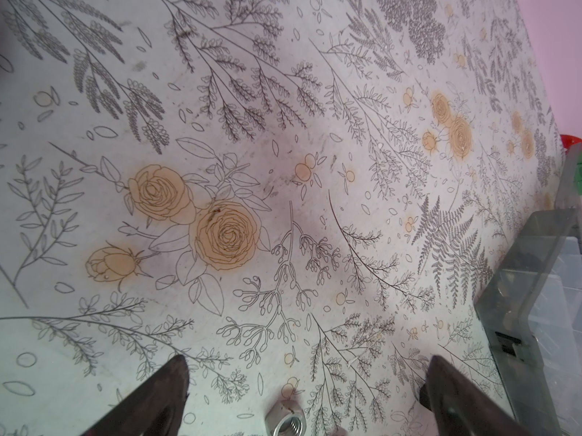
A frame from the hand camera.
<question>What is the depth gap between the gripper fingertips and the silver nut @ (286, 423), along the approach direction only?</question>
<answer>Roughly 0.031 m.</answer>
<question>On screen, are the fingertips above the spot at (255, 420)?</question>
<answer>Yep.</answer>
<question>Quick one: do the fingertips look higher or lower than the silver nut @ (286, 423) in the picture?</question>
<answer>Higher.</answer>
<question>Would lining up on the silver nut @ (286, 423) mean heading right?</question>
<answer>Nope.</answer>
